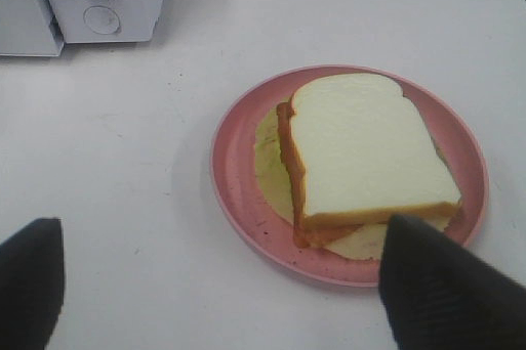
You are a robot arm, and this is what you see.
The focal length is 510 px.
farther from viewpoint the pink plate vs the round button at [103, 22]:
The round button
